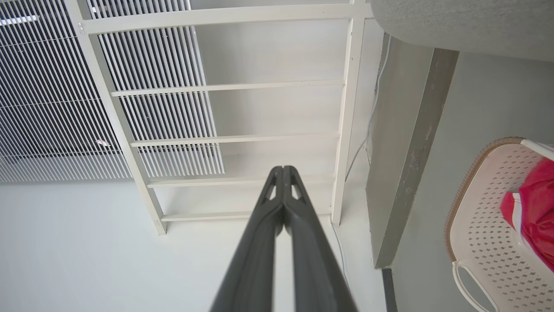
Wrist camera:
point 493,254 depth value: 40.6 cm
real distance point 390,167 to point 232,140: 60.1 cm
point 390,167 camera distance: 79.2 cm
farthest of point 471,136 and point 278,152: point 278,152
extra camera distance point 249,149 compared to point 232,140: 28.5 cm
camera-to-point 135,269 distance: 98.8 cm
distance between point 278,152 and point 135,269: 88.9 cm
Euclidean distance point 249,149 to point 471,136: 85.2 cm
